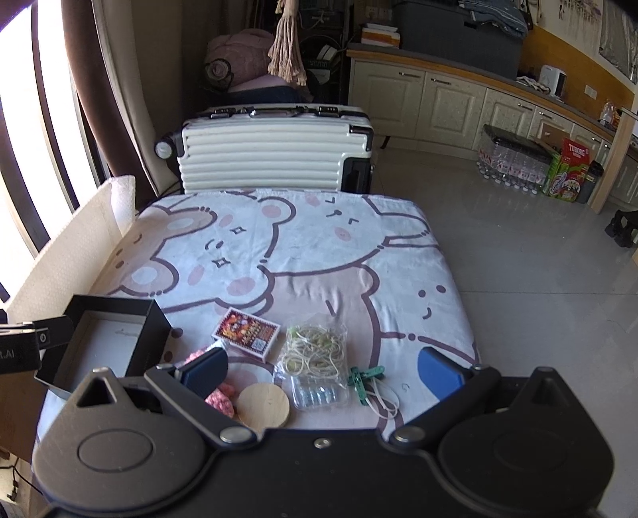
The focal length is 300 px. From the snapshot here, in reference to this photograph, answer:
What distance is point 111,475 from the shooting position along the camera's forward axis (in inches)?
1.41

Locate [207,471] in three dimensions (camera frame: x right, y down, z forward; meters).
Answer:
(-0.023, 0.035, 0.045)

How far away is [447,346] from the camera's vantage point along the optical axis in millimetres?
433

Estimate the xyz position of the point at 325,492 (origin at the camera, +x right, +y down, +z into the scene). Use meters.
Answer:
(0.000, 0.036, 0.043)

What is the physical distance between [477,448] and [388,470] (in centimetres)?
2.0

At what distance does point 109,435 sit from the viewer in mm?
46

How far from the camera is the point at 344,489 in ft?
0.143

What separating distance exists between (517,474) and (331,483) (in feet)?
0.119

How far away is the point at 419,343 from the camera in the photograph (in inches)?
17.30

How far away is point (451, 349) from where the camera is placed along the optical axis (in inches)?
16.90

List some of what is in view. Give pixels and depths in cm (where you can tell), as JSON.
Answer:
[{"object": "card box", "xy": [245, 330]}, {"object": "white ribbed suitcase", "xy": [271, 155]}, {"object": "round wooden lid", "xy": [263, 404]}, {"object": "green clip", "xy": [365, 378], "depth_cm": 39.3}, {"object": "clear plastic case", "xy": [319, 394]}]

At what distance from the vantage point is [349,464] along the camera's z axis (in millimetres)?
50

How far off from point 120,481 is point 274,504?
30mm

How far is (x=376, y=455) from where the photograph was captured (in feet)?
0.171

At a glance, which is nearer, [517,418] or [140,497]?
[140,497]
